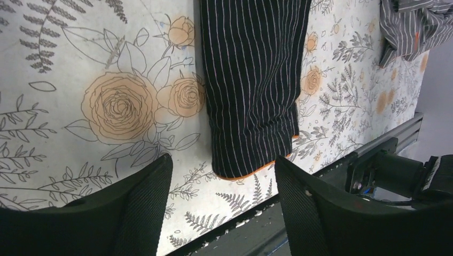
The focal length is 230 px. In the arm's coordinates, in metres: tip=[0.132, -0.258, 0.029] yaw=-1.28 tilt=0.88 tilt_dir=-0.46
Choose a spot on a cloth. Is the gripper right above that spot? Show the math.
Cloth: at (254, 30)
Spot straight below the gripper: (221, 158)
Error right in the image ≈ 0.028 m
Error up in the image ≈ 0.080 m
Image right, in the arm's axes = (cos(yaw), sin(yaw)) = (cos(-1.28), sin(-1.28)) = (0.287, -0.958)
Image up, in the arm's axes = (-sin(yaw), cos(yaw)) = (0.958, 0.287)
Move = error right × image right + error up × image up = 0.028 × (0.287, -0.958) + 0.080 × (0.958, 0.287) = (0.085, -0.004) m
New position = tip + move = (0.132, -0.258) + (0.085, -0.004) = (0.217, -0.262) m
Distance to move = √(0.085² + (-0.004)²) = 0.085 m
Lined up (within 0.02 m)? 0.085 ≥ 0.02, so no
